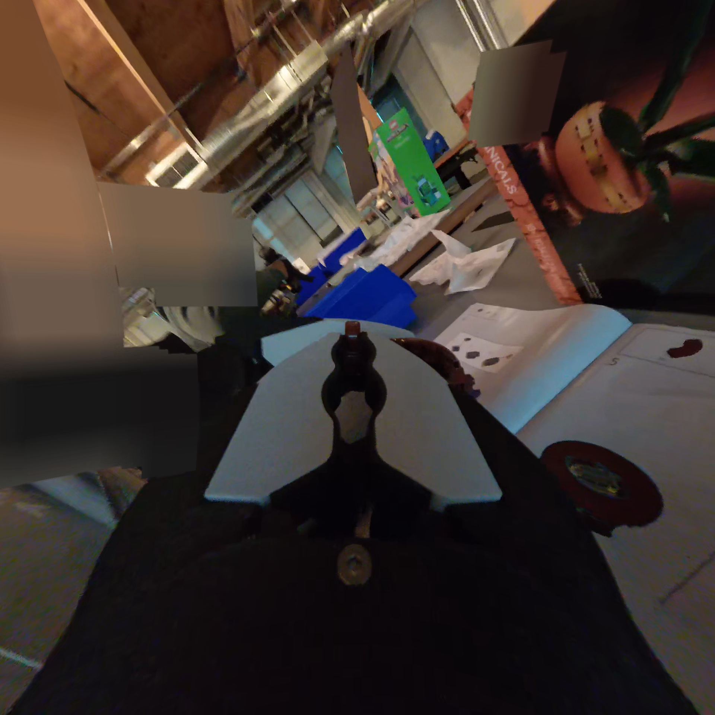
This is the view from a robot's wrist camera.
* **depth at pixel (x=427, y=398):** 0.09 m
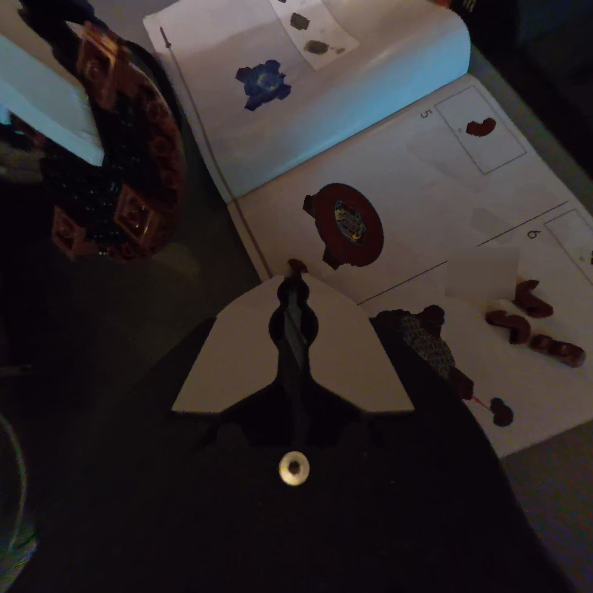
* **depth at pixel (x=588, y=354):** 0.12 m
